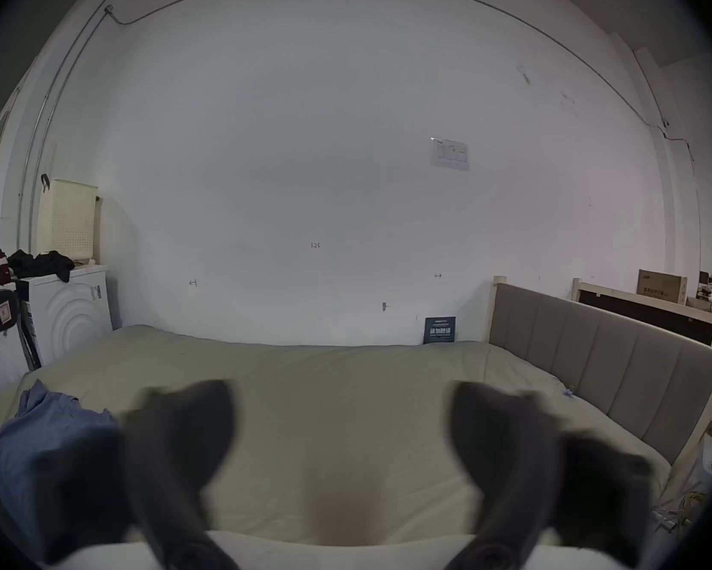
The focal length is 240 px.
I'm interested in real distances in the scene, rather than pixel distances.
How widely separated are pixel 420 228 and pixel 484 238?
37.0cm

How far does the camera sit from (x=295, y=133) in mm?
986

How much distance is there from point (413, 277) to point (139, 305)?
5.020ft

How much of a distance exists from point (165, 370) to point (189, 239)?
0.658 meters

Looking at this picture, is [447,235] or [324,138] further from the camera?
[447,235]

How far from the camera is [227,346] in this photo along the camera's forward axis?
3.173ft

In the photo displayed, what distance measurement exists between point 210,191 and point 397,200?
2.987 feet

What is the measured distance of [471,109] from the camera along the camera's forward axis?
3.390ft

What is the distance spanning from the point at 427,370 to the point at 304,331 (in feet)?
1.928

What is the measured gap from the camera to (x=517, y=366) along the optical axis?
80.4cm

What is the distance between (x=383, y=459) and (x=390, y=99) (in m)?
1.436

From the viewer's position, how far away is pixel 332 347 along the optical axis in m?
1.063

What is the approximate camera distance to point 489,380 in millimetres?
745

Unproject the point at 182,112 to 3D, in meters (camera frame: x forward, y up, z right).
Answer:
(0.885, 0.950, -0.961)

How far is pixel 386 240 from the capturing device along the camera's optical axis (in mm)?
1107

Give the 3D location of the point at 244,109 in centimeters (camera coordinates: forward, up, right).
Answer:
(93.3, 88.9, -55.9)

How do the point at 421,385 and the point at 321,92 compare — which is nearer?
the point at 421,385

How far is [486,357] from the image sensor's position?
3.070ft

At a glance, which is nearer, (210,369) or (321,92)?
(210,369)

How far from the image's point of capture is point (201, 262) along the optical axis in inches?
40.76

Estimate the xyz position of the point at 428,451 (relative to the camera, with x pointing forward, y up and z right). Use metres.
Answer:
(0.466, -0.387, 0.171)
